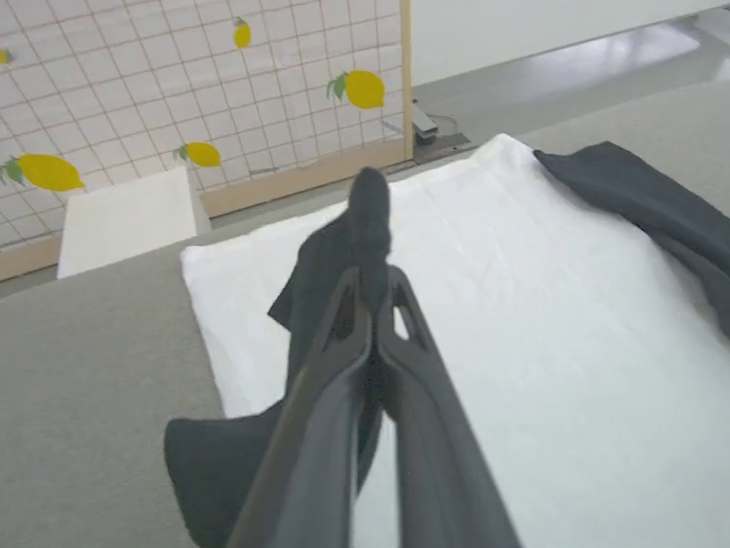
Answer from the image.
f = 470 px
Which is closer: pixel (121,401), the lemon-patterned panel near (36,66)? Pixel (121,401)
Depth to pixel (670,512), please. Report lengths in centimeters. Approximately 26 centimeters
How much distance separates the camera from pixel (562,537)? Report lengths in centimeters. Approximately 25 centimeters
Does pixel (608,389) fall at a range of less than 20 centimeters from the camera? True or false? False
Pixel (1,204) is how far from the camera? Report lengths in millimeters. Approximately 803 millimeters
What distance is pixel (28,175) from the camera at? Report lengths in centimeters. Approximately 78 centimeters
